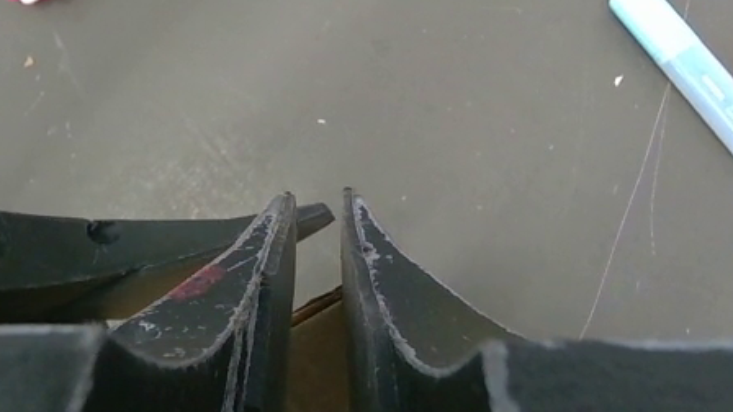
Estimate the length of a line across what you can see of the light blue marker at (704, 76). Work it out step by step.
Actual size ≈ 2.3 cm
Opposite edges: (684, 95), (720, 63)
Apparent size = √((720 - 684)² + (95 - 63)²) = 48 px
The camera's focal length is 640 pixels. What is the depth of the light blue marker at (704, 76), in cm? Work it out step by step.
Distance = focal length · actual size / apparent size = 640 · 2.3 / 48 = 30.7 cm
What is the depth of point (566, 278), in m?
0.31
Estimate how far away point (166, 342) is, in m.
0.07
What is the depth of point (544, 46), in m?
0.35
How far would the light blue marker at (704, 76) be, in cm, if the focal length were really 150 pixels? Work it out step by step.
Distance = focal length · actual size / apparent size = 150 · 2.3 / 48 = 7.2 cm
